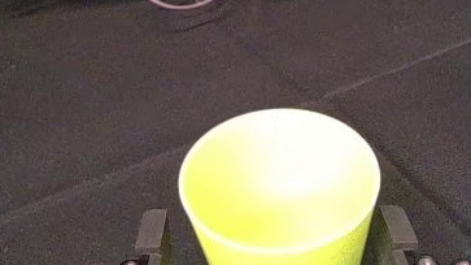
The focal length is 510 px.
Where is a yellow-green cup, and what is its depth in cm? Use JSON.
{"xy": [280, 183], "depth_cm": 19.6}
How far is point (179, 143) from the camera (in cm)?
30.4
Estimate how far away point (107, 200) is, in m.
0.27
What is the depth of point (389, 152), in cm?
28.0
